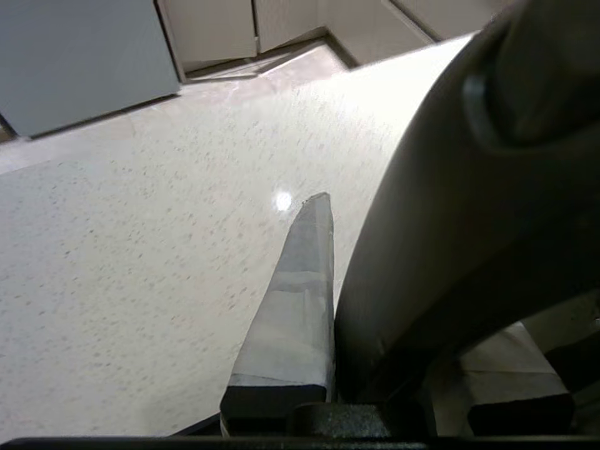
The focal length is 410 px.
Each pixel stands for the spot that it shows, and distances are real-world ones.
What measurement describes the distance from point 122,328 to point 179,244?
8.7cm

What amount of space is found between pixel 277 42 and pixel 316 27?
183 mm

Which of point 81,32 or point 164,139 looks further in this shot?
point 81,32

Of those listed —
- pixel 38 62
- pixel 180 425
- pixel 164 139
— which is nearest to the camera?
pixel 180 425

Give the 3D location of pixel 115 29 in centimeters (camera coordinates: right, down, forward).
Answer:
(-57.3, -61.1, 130.3)

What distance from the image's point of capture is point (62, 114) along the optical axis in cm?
140.2

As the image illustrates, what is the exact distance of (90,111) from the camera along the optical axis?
1.441 m

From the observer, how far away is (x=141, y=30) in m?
1.348

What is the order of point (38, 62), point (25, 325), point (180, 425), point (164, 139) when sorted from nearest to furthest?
point (180, 425)
point (25, 325)
point (164, 139)
point (38, 62)

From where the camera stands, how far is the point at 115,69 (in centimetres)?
139.0

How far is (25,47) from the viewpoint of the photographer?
3.979 ft

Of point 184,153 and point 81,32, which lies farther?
point 81,32

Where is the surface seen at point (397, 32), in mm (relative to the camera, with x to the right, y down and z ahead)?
(310, -615, 1273)

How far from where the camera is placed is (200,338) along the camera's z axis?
0.331 m

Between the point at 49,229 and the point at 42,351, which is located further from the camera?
the point at 49,229

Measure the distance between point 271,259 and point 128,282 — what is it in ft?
0.407

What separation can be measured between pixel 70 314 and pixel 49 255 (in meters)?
0.066

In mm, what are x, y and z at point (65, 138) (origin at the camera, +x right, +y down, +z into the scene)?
(-792, -294, 1430)

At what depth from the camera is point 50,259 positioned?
1.225 feet

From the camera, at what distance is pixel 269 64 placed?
1.678 m

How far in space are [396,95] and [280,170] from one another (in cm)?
18.7

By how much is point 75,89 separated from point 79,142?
0.172 metres

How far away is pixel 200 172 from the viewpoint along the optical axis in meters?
0.431
